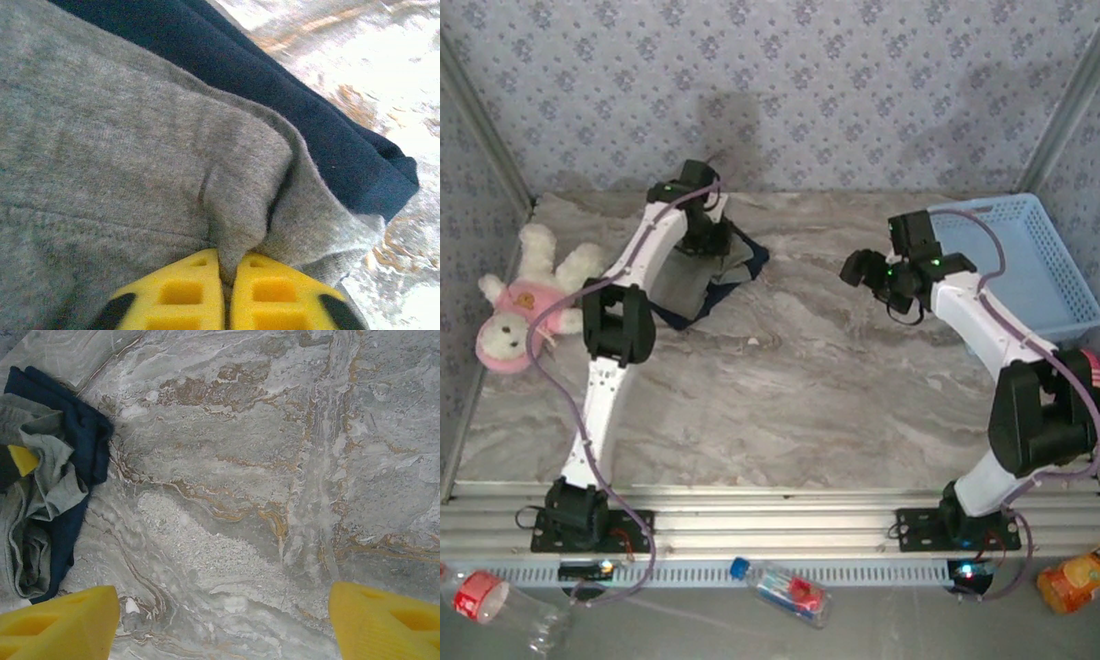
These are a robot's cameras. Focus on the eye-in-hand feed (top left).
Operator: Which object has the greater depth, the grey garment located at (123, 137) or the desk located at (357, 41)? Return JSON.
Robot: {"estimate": "desk"}
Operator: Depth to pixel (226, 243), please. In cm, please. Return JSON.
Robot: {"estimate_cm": 8.4}
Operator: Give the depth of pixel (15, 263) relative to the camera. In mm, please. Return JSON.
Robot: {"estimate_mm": 85}
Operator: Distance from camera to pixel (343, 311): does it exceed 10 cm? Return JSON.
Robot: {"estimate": false}
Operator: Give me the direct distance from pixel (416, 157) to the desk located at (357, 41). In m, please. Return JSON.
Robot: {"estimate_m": 0.075}
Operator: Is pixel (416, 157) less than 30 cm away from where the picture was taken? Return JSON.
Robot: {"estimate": true}
